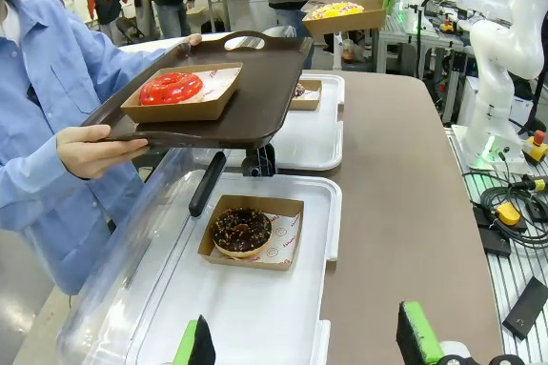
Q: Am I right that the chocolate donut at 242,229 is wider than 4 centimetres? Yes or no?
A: Yes
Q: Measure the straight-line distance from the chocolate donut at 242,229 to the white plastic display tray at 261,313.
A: About 5.7 inches, straight-line.
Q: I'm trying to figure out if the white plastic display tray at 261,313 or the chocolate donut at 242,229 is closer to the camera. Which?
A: It looks like the white plastic display tray is nearer.
